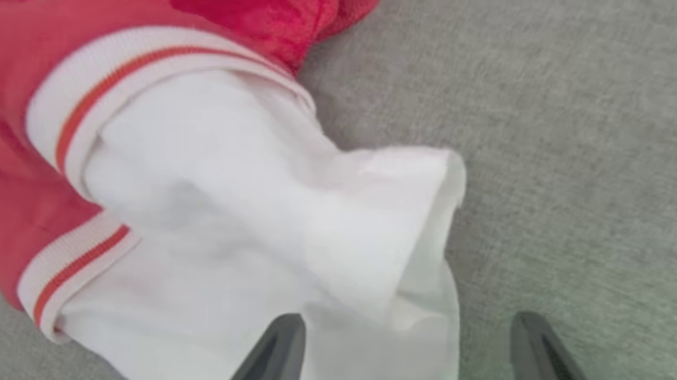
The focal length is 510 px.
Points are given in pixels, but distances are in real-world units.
distance from the spot at (44, 2) to the spot at (49, 102) is roughly 1.0 inches
The range from the camera to the spot at (49, 102) is 4.3 inches.
The range from the camera to the spot at (157, 109) is 4.0 inches.
The range from the camera to the spot at (615, 316) is 4.4 inches.
The image puts the spot at (21, 7) at a depth of 4.7 inches.
Measured from the camera, the spot at (119, 303) is 5.5 inches away.
